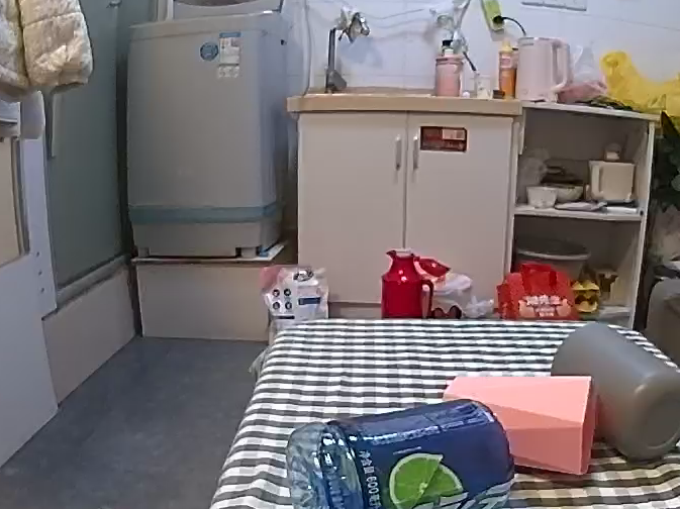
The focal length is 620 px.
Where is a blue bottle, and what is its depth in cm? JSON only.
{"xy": [401, 477], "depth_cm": 30.5}
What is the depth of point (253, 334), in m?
2.073
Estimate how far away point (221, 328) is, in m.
2.073
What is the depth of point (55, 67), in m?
0.943
